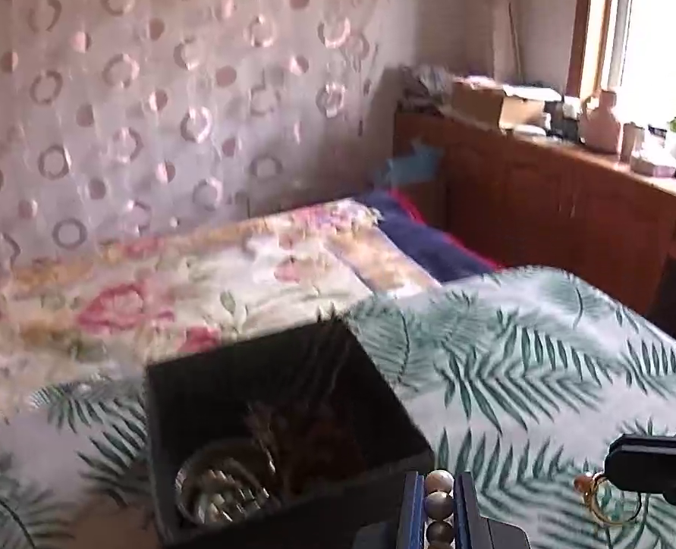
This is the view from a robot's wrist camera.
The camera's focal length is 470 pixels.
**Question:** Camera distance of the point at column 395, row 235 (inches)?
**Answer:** 52 in.

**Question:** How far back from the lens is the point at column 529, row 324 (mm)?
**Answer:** Close to 380 mm.

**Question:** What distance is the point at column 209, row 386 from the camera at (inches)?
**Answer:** It's roughly 11 in from the lens.

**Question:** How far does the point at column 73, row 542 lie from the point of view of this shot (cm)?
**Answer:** It's roughly 21 cm from the lens.

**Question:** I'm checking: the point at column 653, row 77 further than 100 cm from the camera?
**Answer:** yes

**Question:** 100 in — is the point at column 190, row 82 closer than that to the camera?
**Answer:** yes

